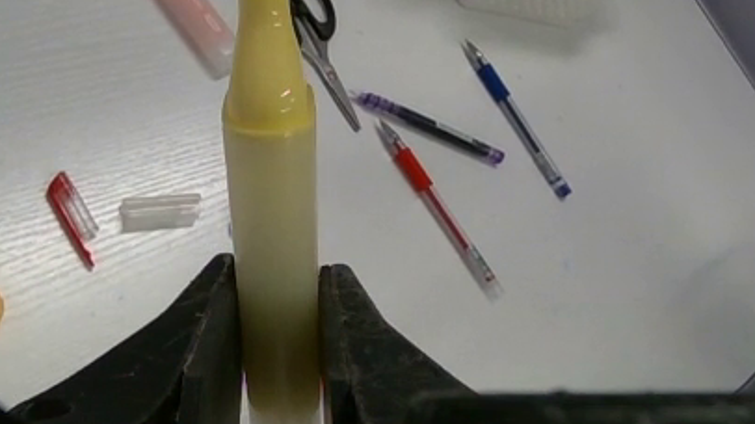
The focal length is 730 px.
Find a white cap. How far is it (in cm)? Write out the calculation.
Location: (160, 212)
Endpoints: (119, 216), (199, 209)
Size in the image = √((199 − 119)² + (216 − 209)²) = 80 px
Real size ≈ 4.2 cm
Depth = focal length × real size / size in the image = 730 × 4.2 / 80 = 38.3 cm
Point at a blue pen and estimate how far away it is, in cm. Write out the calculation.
Location: (516, 119)
Endpoints: (465, 41), (567, 196)
Size in the image = √((567 − 465)² + (196 − 41)²) = 186 px
Real size ≈ 13.7 cm
Depth = focal length × real size / size in the image = 730 × 13.7 / 186 = 53.8 cm
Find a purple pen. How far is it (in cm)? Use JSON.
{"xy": [428, 131], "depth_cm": 48.8}
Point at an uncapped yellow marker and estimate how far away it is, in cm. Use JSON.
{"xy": [274, 240], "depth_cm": 11.3}
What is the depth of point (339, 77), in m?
0.475
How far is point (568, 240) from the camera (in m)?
0.511
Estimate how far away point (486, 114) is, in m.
0.525
